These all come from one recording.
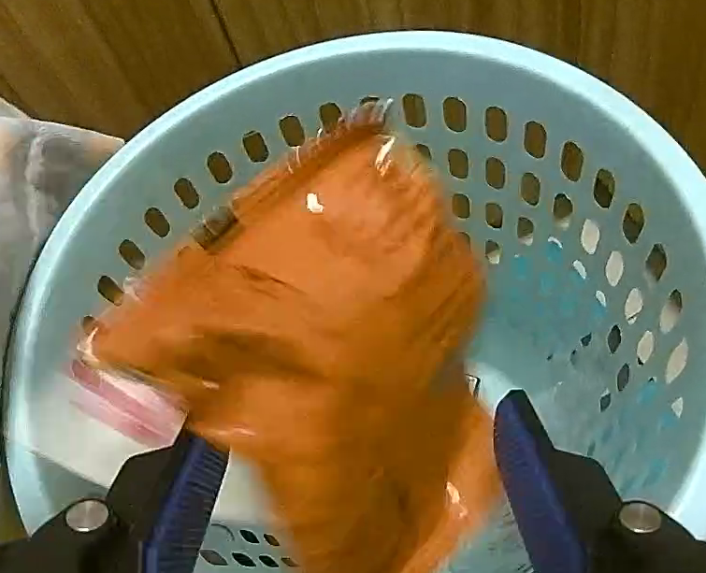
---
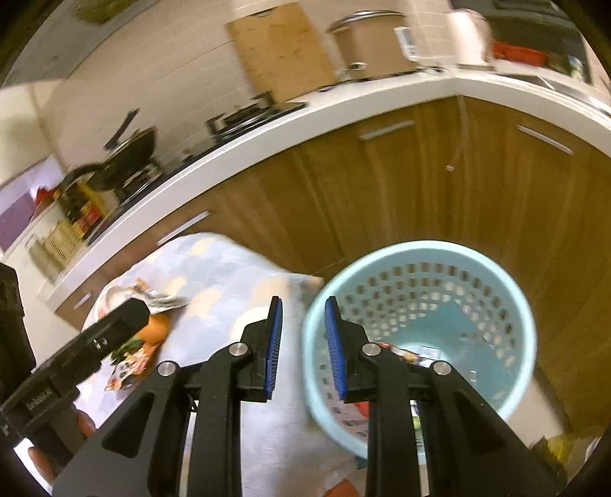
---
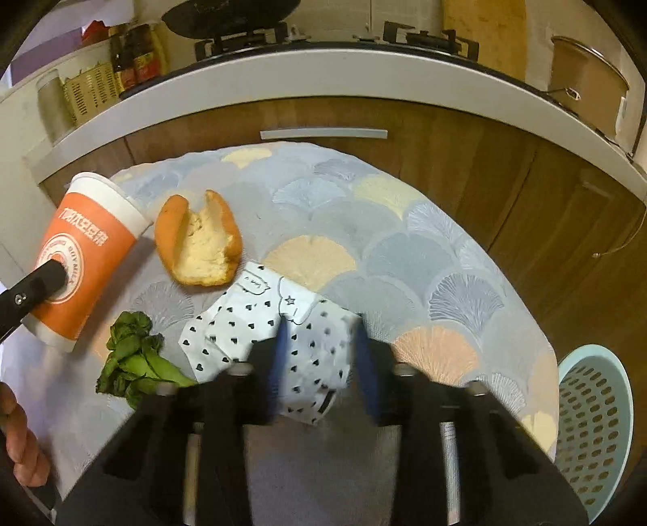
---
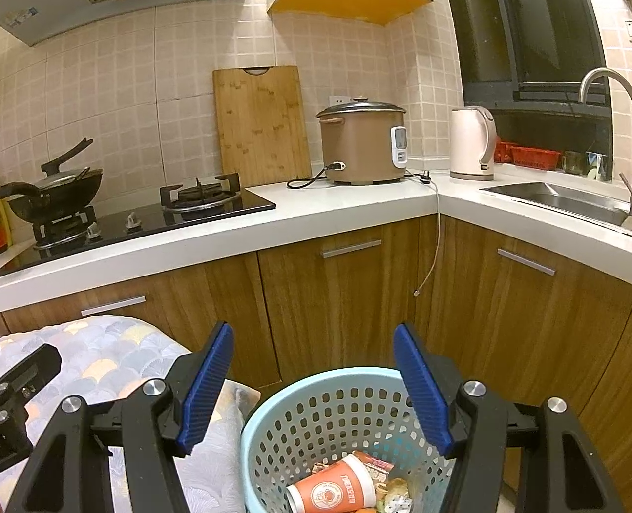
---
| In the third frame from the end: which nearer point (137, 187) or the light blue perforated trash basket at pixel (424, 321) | The light blue perforated trash basket at pixel (424, 321) |
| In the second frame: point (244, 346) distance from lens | 3 in |
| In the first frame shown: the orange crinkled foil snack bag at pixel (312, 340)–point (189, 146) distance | 7 in |
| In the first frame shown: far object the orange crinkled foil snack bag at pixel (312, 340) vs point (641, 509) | The orange crinkled foil snack bag at pixel (312, 340) |
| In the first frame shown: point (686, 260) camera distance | 7 in |
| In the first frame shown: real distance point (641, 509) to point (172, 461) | 3 in |
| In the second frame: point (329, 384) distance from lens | 10 in |
